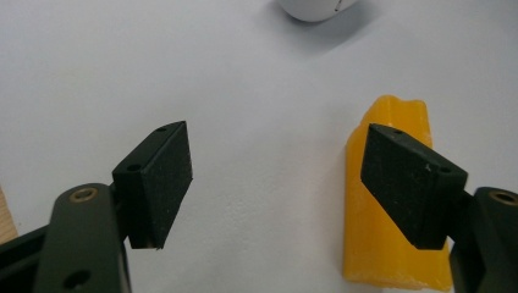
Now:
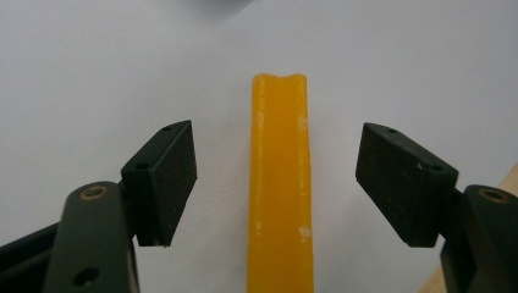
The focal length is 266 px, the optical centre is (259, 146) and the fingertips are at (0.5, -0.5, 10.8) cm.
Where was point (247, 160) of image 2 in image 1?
[339, 173]
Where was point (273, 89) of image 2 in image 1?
[397, 108]
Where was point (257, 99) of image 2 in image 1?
[385, 113]
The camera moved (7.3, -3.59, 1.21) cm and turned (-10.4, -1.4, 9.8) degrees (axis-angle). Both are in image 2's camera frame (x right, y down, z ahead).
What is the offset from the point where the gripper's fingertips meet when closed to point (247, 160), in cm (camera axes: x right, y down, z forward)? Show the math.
In image 1: (339, 173)
Lens distortion: small
Corrected for the turn = (339, 173) rotated by (10.4, 1.4, -9.8) degrees = (346, 110)
Parallax in x = 346 - 247 = 99 px
Pixels from centre = 346 - 259 = 87 px
Depth = (focal length * move right - pixels from centre * move ahead) / parallax = (266 * 7.3 - 87 * 1.21) / 99 = (1941.8 - 105.27) / 99 = 1836.53 / 99 = 18.6 cm
Right of the camera = (x - centre x) * depth / focal length = (247 - 259) * 18.6 / 266 = -0.8 cm
Down from the camera = (y - centre y) * depth / focal length = (160 - 146) * 18.6 / 266 = 1.0 cm
Offset = (right, down, depth) - fingertips = (-0.8, 1.0, 18.6) - (0.5, -0.5, 10.8) = (-1.3, 1.5, 7.8) cm
Is that point where the fingertips would close? no
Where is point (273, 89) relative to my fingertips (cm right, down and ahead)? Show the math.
In image 1: (397, 108)
Lens distortion: small
Corrected for the turn = (397, 108) rotated by (10.4, 1.4, -9.8) degrees = (400, 31)
Parallax in x = 400 - 273 = 127 px
Pixels from centre = 400 - 259 = 141 px
Depth = (focal length * move right - pixels from centre * move ahead) / parallax = (266 * 7.3 - 141 * 1.21) / 127 = (1941.8 - 170.61) / 127 = 1771.19 / 127 = 13.9 cm
Right of the camera = (x - centre x) * depth / focal length = (273 - 259) * 13.9 / 266 = 0.7 cm
Down from the camera = (y - centre y) * depth / focal length = (89 - 146) * 13.9 / 266 = -3.0 cm
Offset = (right, down, depth) - fingertips = (0.7, -3.0, 13.9) - (0.5, -0.5, 10.8) = (0.2, -2.5, 3.1) cm
Is that point where the fingertips would close? no
